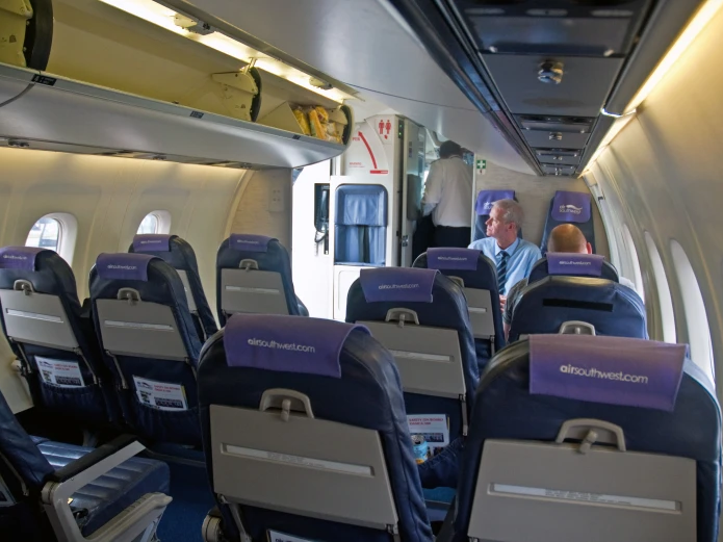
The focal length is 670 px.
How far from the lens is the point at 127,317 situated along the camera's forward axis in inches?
151

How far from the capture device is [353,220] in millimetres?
10078

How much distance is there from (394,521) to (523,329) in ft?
4.91

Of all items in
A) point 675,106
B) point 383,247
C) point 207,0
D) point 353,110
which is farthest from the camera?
point 383,247

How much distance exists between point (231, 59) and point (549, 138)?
2.62 m

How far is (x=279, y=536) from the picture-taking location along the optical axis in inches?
84.6

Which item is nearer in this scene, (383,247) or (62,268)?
(62,268)

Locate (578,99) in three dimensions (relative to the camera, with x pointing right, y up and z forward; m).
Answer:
(1.00, 0.79, 3.10)

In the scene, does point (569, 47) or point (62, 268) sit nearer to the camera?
point (569, 47)

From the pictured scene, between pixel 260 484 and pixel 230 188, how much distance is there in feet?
22.4

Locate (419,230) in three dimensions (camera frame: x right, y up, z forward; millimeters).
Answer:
(1000, 697, 11513)

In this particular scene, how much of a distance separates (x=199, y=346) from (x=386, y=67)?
2.00 meters

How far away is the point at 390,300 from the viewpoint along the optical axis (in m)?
3.31

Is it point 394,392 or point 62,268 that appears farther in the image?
point 62,268

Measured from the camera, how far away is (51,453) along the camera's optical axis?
3.44 meters

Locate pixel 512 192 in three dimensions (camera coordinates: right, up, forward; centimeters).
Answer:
(211, 109, 939)

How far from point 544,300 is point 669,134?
3.05ft

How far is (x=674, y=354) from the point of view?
4.94ft

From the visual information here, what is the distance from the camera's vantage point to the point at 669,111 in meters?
2.85

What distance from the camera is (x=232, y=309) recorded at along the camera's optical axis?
226 inches

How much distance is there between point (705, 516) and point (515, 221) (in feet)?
18.5

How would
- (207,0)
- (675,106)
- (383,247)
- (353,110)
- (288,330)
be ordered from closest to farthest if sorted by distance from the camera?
(288,330), (207,0), (675,106), (353,110), (383,247)

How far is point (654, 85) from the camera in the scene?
2.84 meters
